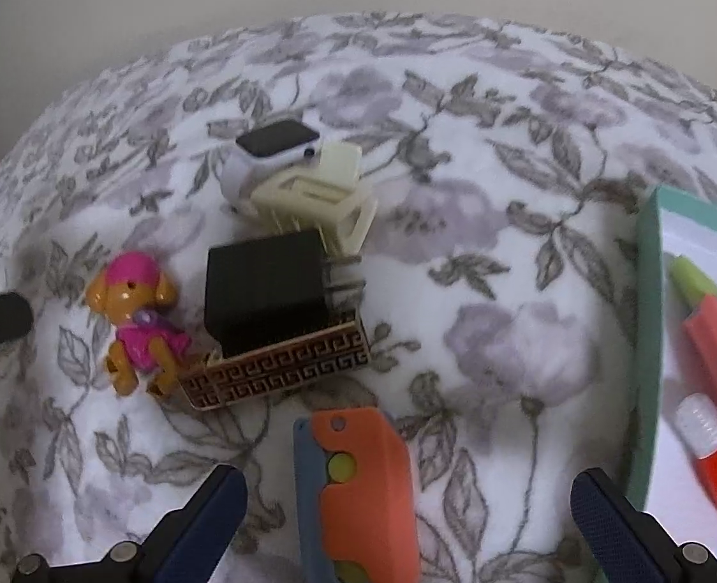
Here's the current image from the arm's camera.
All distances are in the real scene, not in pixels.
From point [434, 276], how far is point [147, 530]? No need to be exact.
179 millimetres
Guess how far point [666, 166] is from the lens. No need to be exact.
188 millimetres
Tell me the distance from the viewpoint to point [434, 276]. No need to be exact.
174 millimetres
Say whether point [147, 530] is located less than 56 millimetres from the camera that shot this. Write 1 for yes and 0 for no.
0
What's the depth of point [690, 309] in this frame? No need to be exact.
139 millimetres
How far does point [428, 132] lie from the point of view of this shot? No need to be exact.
223 millimetres
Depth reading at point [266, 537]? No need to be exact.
130 millimetres
